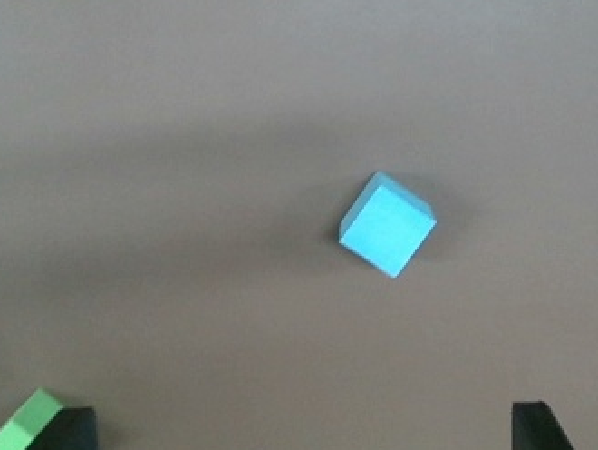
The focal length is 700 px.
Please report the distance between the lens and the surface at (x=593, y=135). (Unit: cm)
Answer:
It's about 61.8 cm away.
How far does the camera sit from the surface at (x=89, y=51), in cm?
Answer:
The surface at (x=89, y=51) sits about 62.7 cm away.
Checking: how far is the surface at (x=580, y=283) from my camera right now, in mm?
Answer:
That's 660 mm.
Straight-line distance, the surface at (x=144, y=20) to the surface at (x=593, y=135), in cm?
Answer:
Best guess: 41.8 cm.
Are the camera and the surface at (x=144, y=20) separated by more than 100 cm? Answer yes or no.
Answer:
No.
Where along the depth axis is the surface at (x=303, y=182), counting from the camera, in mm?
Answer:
Approximately 648 mm.
